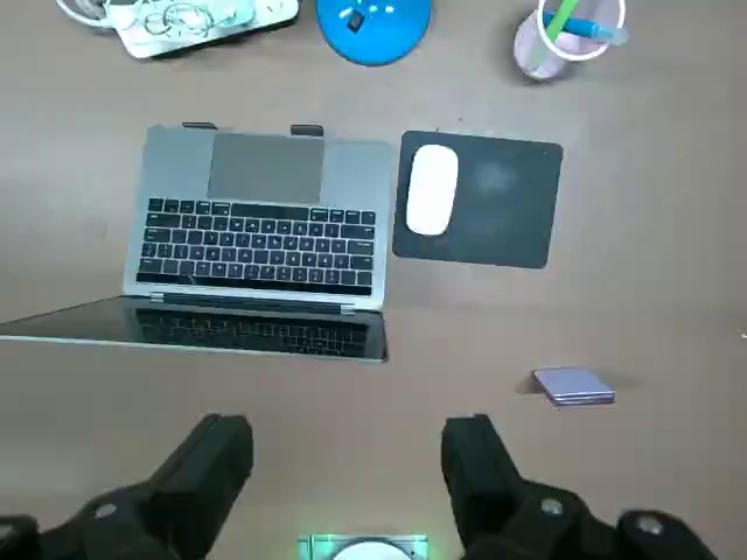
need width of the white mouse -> 5.7 cm
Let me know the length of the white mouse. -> 11.1 cm
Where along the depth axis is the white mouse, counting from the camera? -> 56.1 cm
